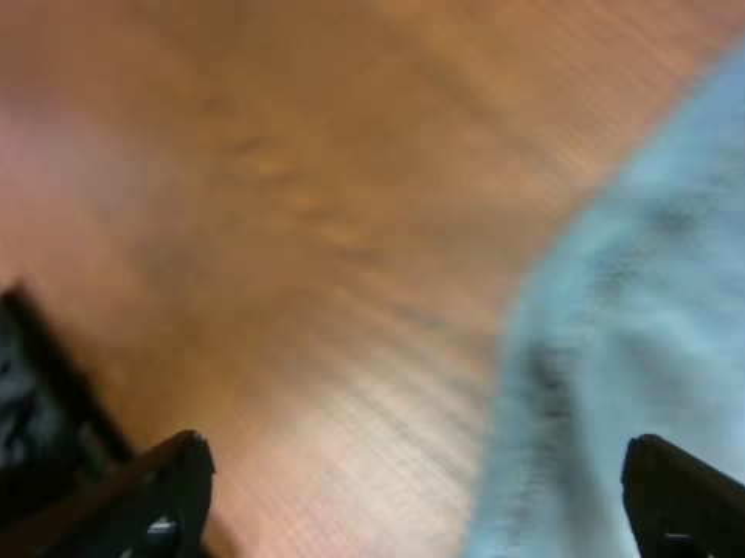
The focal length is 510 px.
the denim at column 711, row 332 lateral position vs fingertips ... Right by 4.6 inches
the denim at column 711, row 332 ahead of fingertips along the gripper's axis ... 4.0 inches
